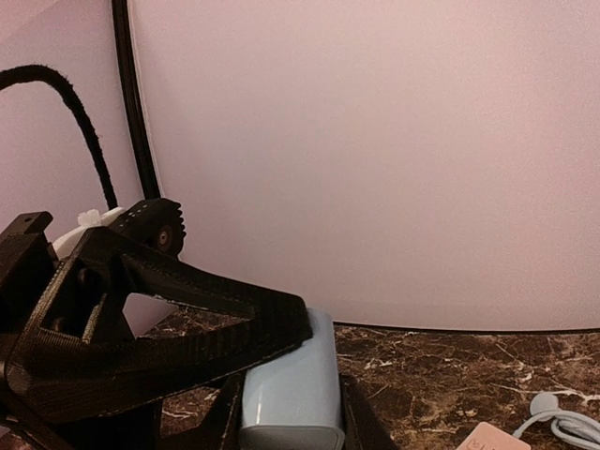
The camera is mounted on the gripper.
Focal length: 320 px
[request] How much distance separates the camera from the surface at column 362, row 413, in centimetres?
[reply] 6.7
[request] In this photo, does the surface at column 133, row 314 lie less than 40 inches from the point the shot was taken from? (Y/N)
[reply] Y
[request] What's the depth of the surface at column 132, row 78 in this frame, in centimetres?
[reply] 65.7
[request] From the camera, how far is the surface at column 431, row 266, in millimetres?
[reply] 497
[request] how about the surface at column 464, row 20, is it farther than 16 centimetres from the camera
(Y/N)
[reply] Y
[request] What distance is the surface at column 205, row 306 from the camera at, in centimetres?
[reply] 9.7
